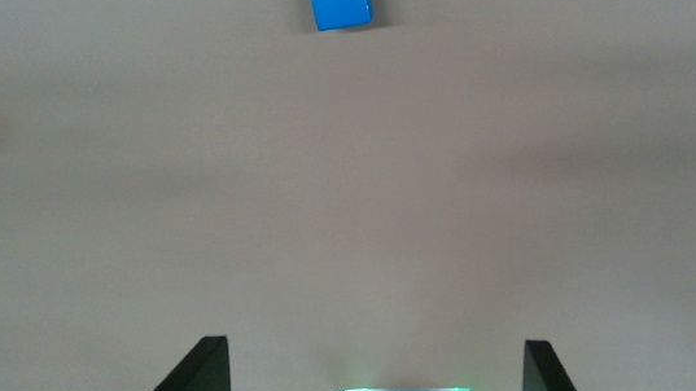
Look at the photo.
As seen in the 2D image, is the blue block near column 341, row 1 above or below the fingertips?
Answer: above
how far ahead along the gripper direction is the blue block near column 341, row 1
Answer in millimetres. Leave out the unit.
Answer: 316
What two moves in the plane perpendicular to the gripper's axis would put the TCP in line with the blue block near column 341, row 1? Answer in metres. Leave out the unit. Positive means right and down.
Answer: (-0.054, -0.177)
